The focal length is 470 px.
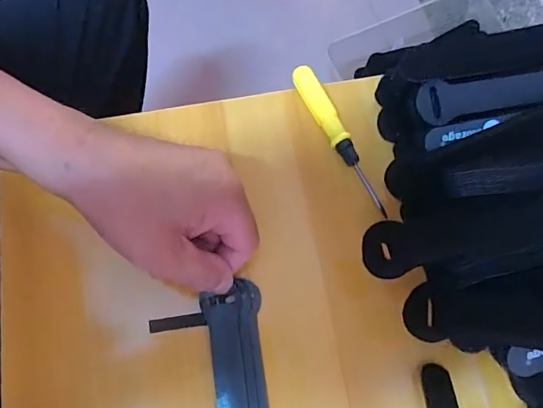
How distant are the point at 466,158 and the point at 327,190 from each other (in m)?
0.104

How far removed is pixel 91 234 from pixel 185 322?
0.330 metres

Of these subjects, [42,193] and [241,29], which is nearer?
[42,193]

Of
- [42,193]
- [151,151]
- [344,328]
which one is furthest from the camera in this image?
[42,193]

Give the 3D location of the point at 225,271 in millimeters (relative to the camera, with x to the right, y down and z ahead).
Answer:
(-28, 42, 291)

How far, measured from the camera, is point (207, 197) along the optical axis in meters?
0.262

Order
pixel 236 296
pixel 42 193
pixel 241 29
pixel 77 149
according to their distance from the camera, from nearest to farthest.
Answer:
pixel 77 149 < pixel 236 296 < pixel 42 193 < pixel 241 29

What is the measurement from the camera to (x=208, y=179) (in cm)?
26.6

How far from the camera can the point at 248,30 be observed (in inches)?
54.90

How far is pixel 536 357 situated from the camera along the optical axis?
0.840 feet

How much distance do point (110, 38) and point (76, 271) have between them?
0.939 ft

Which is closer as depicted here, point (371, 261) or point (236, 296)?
point (371, 261)

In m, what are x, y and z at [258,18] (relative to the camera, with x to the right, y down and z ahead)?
(-0.038, -0.541, 1.368)

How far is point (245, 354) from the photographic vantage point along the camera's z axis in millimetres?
310

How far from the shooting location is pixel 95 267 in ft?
1.960

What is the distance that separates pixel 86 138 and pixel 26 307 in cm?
28.8

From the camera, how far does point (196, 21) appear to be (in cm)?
146.5

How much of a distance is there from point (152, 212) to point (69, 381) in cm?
42.0

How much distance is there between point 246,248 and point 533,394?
0.625 feet

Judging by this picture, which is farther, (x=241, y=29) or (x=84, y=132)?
(x=241, y=29)

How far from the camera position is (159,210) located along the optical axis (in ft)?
0.834

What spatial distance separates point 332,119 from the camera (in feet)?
1.109

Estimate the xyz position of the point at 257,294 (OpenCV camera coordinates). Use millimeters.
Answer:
(-10, 60, 314)
